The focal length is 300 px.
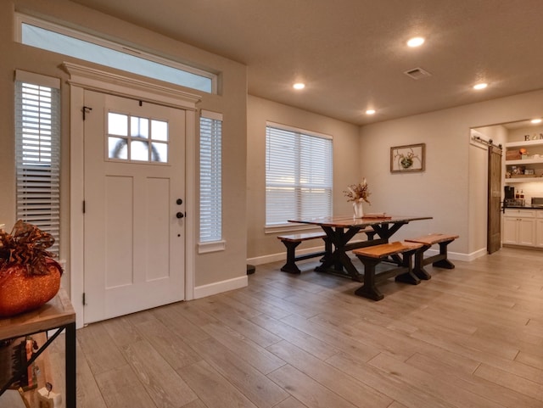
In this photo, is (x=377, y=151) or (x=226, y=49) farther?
(x=377, y=151)

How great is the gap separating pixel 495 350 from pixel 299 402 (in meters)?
1.56

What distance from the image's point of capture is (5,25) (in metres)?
2.16

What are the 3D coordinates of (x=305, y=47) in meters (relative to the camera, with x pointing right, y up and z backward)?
(0.36, 1.66, -3.19)

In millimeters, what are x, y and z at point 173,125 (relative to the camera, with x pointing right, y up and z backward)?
(-973, 775, -2984)

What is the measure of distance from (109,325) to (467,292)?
375cm

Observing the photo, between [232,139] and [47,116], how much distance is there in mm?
1719

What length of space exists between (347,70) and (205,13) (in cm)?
192

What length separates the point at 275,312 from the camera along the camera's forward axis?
287 centimetres

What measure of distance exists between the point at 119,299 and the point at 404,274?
3.30 meters

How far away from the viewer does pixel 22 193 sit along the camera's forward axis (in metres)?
2.23

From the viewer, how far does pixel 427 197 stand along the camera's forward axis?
5.56m

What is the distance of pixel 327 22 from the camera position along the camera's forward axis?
2.72 m

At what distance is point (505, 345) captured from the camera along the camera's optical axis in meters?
2.24

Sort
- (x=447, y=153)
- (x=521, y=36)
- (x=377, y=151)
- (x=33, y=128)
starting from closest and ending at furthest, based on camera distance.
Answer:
(x=33, y=128) < (x=521, y=36) < (x=447, y=153) < (x=377, y=151)

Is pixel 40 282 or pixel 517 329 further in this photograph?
pixel 517 329

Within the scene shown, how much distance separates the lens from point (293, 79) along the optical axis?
4.04 m

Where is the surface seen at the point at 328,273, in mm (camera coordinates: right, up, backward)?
(821, -997, -4305)

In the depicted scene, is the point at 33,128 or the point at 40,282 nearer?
the point at 40,282

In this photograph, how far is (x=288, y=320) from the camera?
2693 mm

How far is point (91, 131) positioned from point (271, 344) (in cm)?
226

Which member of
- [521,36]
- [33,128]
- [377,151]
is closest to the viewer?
[33,128]

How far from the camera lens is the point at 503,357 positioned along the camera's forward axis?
2.07m
